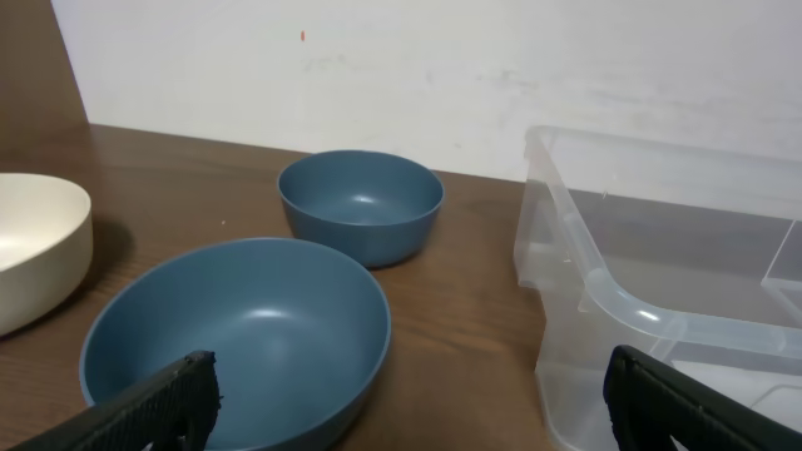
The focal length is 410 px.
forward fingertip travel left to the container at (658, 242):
315 millimetres.
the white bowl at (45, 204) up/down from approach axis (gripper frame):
Down 65 millimetres.
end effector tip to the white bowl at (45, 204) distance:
404 millimetres.
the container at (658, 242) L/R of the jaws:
Right.
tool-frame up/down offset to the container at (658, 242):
Down 136 millimetres.
